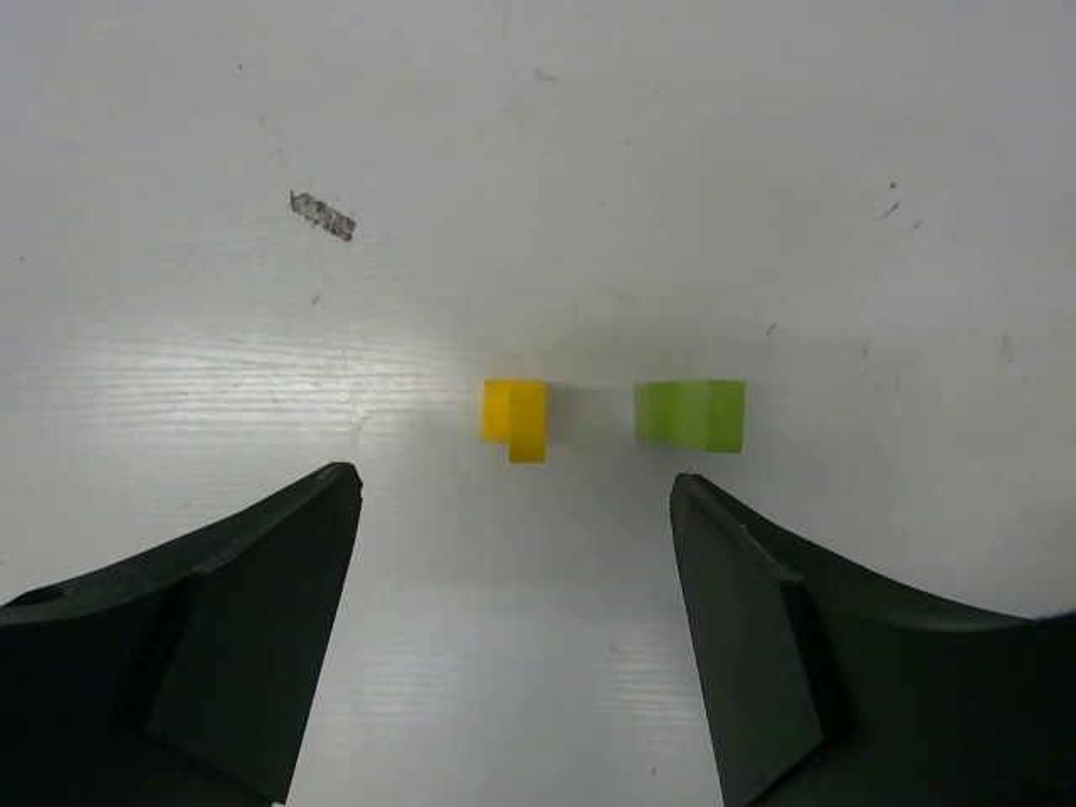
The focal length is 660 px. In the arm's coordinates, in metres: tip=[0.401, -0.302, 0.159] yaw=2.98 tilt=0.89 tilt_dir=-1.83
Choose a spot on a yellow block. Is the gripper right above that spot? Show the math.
Yellow block: at (513, 412)
Where the gripper would land: (488, 448)
Error right in the picture ≈ 0.010 m
Error up in the picture ≈ 0.016 m
Picture right, in the arm's axes = (cos(yaw), sin(yaw)) = (cos(2.98), sin(2.98)) = (-0.987, 0.161)
Picture up, in the arm's axes = (-sin(yaw), cos(yaw)) = (-0.161, -0.987)
Move = error right × picture right + error up × picture up = 0.010 × (-0.987, 0.161) + 0.016 × (-0.161, -0.987) = (-0.012, -0.014) m
Target = tip + move = (0.401, -0.302) + (-0.012, -0.014) = (0.389, -0.316) m
Length of the move = √((-0.012)² + (-0.014)²) = 0.018 m
Lined up (within 0.02 m)? 0.018 < 0.02, so yes
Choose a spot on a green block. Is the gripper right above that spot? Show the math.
Green block: at (696, 412)
Where the gripper would land: (488, 448)
Error right in the picture ≈ 0.071 m
Error up in the picture ≈ 0.016 m
Picture right, in the arm's axes = (cos(yaw), sin(yaw)) = (cos(2.98), sin(2.98)) = (-0.987, 0.161)
Picture up, in the arm's axes = (-sin(yaw), cos(yaw)) = (-0.161, -0.987)
Move = error right × picture right + error up × picture up = 0.071 × (-0.987, 0.161) + 0.016 × (-0.161, -0.987) = (-0.073, -0.004) m
Target = tip + move = (0.401, -0.302) + (-0.073, -0.004) = (0.328, -0.306) m
Length of the move = √((-0.073)² + (-0.004)²) = 0.073 m
Lined up (within 0.02 m)? 0.073 ≥ 0.02, so no
